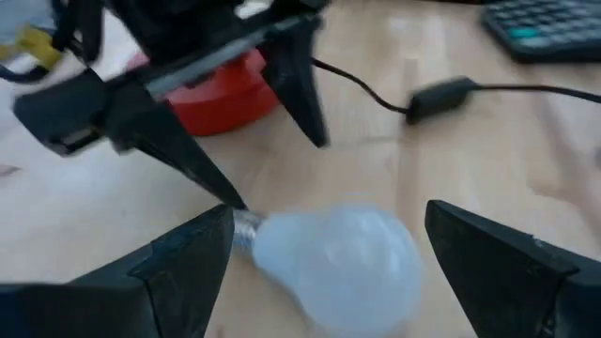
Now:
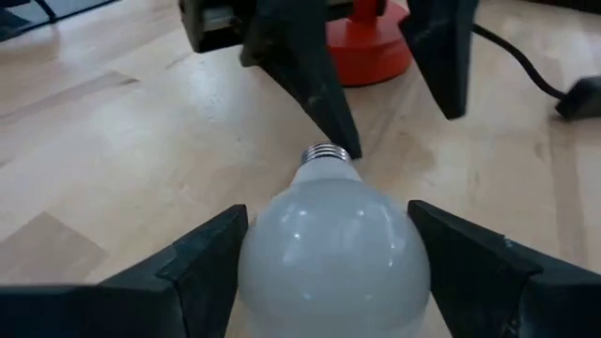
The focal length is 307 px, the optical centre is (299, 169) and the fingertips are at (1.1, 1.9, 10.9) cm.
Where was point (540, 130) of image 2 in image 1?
[391, 138]
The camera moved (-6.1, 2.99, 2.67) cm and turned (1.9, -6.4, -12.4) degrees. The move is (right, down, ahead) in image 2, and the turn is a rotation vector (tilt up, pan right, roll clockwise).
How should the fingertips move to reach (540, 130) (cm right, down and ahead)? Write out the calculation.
In image 1: (391, 138)
Lens distortion: small
Corrected for the turn = (391, 138) rotated by (-1.9, 6.4, 12.4) degrees = (433, 172)
Shift in x = 433 - 540 = -107 px
Pixels from centre = 433 - 299 = 134 px
Depth = (focal length * move right - pixels from centre * move ahead) / shift = (307 * (-6.1) - 134 * 2.67) / (-107) = (-1872.7 - 357.78) / (-107) = -2230.48 / (-107) = 20.8 cm
Right of the camera ~ 16.6 cm
Down from the camera ~ -2.7 cm
Offset = (right, down, depth) - fingertips = (16.6, -2.7, 20.8) - (1.1, 1.9, 10.9) = (15.5, -4.6, 9.9) cm
If I closed now, would that point be between the fingertips? no
